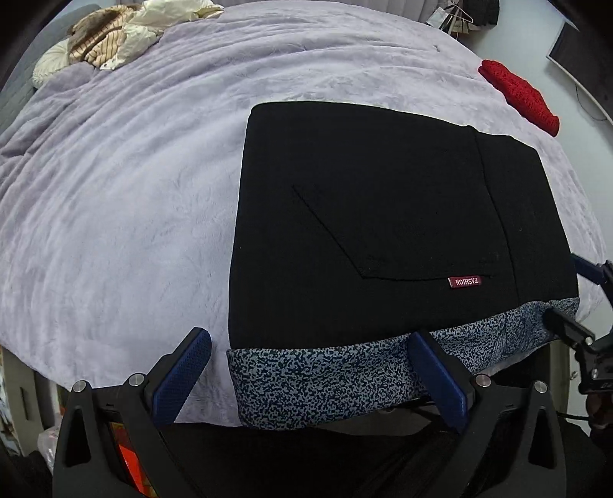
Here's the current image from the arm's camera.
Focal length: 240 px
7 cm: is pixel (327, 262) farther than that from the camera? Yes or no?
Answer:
Yes
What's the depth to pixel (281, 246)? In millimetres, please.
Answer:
~117 mm
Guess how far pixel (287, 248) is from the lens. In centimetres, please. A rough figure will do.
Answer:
~12 cm
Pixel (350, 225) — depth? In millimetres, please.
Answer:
~122 mm
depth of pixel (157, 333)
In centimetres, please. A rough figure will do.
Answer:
~12 cm
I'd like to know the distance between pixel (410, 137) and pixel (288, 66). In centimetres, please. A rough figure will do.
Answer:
~25 cm
